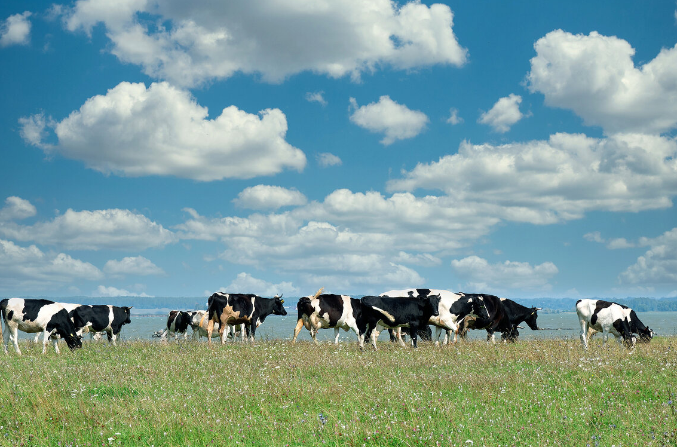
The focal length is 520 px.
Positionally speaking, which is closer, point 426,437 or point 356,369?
point 426,437

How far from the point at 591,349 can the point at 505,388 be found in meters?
8.03

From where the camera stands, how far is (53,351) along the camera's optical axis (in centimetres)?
2060

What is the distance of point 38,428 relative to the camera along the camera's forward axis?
8406 millimetres

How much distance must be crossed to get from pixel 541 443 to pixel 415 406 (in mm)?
2437

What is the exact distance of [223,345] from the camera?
66.9ft

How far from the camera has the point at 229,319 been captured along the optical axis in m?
25.0

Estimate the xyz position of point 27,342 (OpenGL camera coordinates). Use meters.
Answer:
(-14.30, -5.50, -23.92)

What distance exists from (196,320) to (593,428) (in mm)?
26170

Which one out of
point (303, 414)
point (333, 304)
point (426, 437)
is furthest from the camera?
point (333, 304)

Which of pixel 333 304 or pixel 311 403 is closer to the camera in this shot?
pixel 311 403

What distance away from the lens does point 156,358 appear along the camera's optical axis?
50.8 ft

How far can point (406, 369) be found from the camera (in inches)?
505

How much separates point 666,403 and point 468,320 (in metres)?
15.1

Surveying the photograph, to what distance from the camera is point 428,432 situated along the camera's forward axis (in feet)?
23.9

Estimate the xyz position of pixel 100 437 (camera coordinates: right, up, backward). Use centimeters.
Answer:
(-360, -324, -784)

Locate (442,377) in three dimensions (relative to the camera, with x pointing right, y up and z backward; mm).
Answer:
(2223, -3297, -11112)

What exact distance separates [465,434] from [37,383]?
358 inches

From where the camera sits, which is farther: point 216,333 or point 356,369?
point 216,333

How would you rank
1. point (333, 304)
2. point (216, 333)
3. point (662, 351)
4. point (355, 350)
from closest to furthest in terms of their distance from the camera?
1. point (662, 351)
2. point (355, 350)
3. point (333, 304)
4. point (216, 333)

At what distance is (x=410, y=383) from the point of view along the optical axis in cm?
1057

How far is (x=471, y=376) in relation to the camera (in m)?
11.0

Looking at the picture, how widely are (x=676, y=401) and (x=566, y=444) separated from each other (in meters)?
3.28
